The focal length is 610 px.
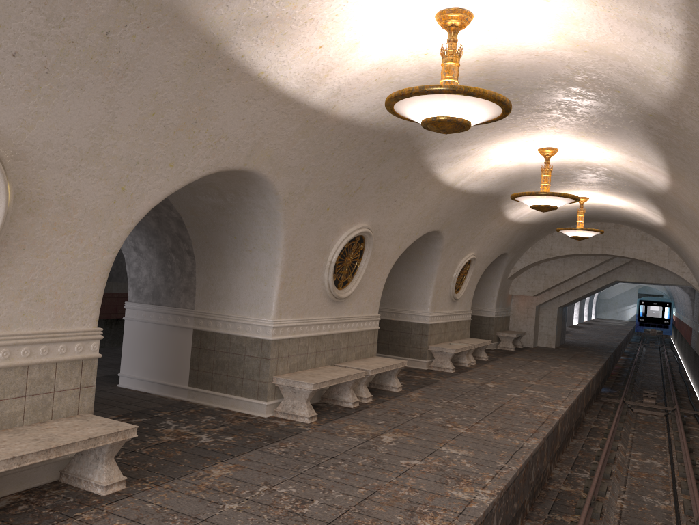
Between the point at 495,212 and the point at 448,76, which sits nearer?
the point at 448,76

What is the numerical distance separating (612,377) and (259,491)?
20.0m

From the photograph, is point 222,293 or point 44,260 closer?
point 44,260

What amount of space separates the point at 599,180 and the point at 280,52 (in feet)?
26.4

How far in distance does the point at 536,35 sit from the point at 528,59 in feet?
2.06

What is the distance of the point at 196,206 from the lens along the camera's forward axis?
7617 millimetres

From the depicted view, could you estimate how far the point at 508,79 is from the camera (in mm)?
6278

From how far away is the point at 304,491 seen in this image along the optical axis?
514 cm

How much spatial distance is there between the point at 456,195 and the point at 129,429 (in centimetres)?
730

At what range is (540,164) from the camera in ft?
33.5

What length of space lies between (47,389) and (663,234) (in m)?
14.5

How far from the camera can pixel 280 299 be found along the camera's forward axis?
7768 mm

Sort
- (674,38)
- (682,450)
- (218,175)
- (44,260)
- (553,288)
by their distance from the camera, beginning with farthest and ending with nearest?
(553,288), (682,450), (218,175), (44,260), (674,38)

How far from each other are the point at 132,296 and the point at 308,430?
136 inches

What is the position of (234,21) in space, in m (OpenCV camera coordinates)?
(-0.85, -1.77, 4.45)

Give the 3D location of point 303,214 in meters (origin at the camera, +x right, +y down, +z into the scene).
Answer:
(-0.57, -0.60, 7.50)

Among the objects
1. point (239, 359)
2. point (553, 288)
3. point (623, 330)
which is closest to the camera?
point (239, 359)

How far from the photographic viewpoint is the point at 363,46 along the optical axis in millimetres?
5293

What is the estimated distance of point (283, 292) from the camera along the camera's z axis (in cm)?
780

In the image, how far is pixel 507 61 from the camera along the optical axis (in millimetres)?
5774

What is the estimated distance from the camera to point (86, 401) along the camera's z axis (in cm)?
519

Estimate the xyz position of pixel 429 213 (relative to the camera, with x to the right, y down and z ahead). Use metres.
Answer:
(1.40, -0.85, 10.60)

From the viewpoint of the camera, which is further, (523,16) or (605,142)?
(605,142)
